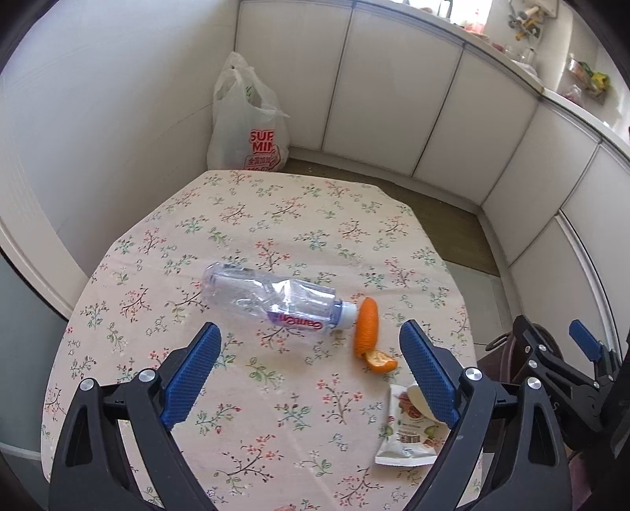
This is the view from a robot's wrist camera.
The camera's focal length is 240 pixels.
(1) Which one is closer up, the surface at (459, 110) or the floral-print cloth @ (276, 220)?
Solution: floral-print cloth @ (276, 220)
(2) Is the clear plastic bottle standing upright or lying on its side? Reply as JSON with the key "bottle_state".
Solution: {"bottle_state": "lying on its side"}
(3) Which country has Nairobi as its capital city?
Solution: Kenya
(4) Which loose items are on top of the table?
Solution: A plastic bottle, an orange carrot-like object, a small orange piece and a snack-style packet
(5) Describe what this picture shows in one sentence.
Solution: A gripper with blue pads reaches over a table with a flowery covering that holds a few items, in a room with white cabinets and a white plastic bag in the background.
